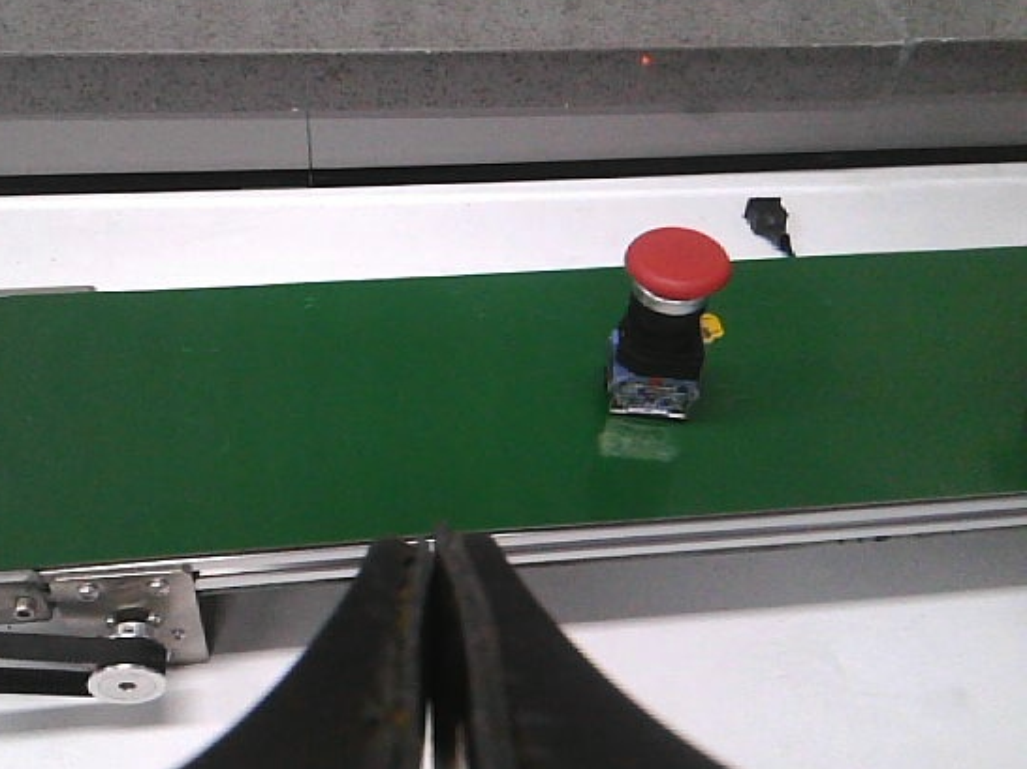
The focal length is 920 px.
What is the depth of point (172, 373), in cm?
39.4
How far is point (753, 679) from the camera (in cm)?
38.1
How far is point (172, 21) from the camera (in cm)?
55.1
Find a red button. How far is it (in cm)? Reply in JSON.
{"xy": [674, 262], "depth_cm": 33.8}
